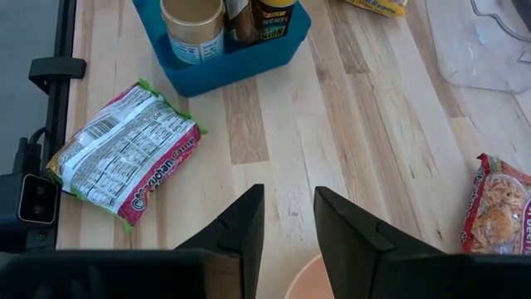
**How wide should I open the fingers to get around the packet at pixel (135,144) (cm)? Number only.**
12.6

**Identify the one closer to the camera: the blue tray or the packet at pixel (135,144).**
packet

